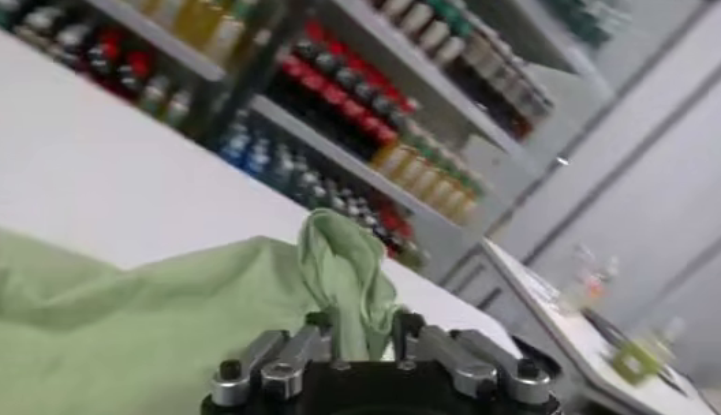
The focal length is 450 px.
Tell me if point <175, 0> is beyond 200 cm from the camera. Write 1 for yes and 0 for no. 0
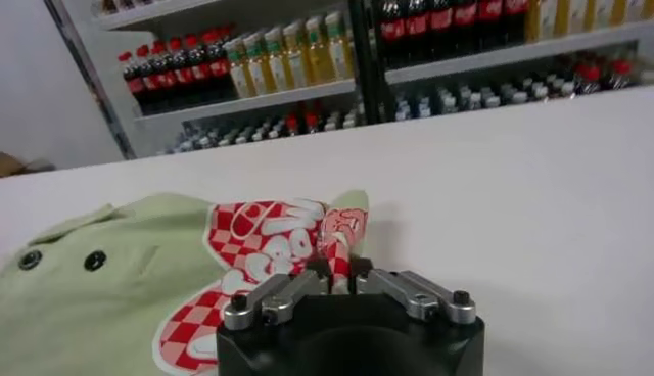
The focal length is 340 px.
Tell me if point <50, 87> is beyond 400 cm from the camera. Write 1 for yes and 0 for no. 0
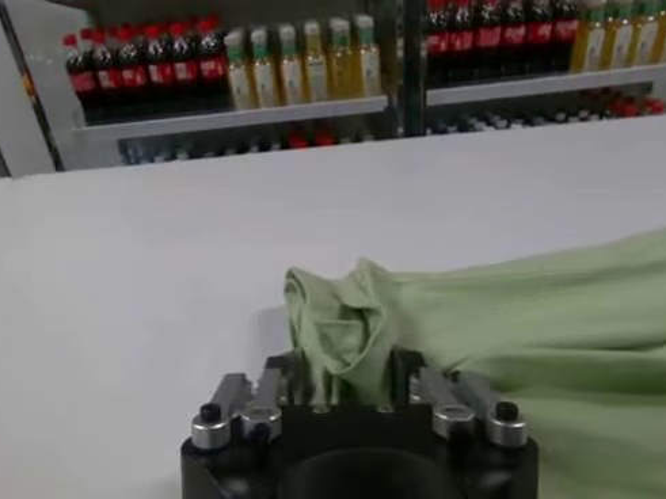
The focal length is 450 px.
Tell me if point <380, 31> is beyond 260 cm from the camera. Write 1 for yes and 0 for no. 0
